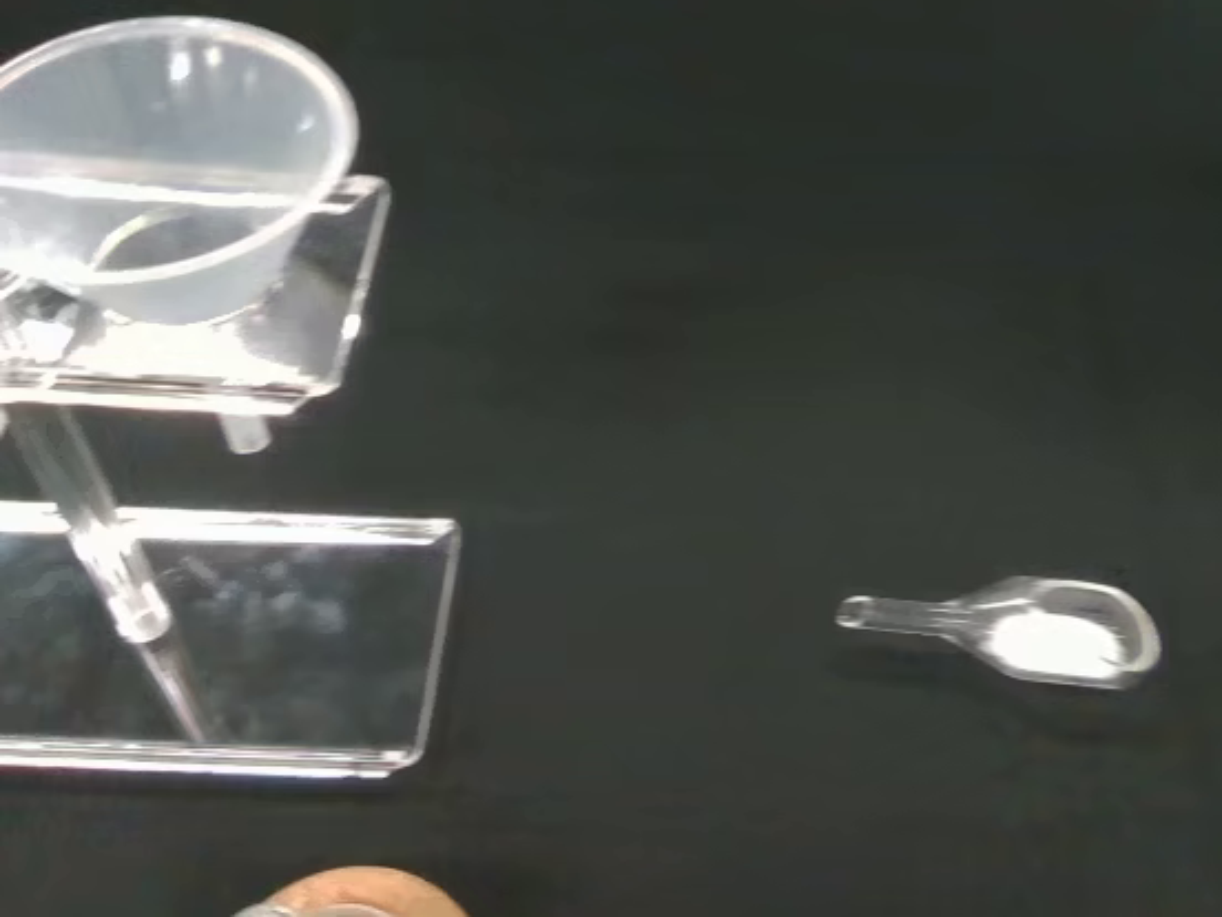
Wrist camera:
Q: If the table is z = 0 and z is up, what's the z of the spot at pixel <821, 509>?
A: ~0.0 cm
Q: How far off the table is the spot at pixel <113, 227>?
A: ~18.1 cm
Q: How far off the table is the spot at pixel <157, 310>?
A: ~18.9 cm
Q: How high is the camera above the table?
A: ~41.3 cm
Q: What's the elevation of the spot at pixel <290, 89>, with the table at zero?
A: ~21.4 cm
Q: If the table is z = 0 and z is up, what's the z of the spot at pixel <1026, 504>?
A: ~0.0 cm
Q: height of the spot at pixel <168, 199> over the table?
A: ~18.2 cm
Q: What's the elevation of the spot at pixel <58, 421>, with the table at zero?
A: ~11.6 cm
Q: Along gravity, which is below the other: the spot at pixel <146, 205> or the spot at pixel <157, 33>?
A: The spot at pixel <146, 205>
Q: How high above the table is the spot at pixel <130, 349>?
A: ~17.3 cm
